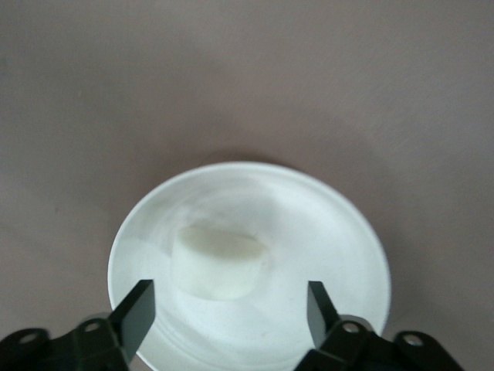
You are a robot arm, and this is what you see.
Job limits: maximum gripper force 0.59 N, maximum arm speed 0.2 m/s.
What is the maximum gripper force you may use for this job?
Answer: 0.59 N
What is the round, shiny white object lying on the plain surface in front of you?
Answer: It looks like a white plate or shallow dish.
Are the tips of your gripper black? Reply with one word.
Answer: Yes
In this image, is the item located at (220, 263) narrower than 0.03 m?
Answer: no
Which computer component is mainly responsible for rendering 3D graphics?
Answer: The GPU (graphics card)
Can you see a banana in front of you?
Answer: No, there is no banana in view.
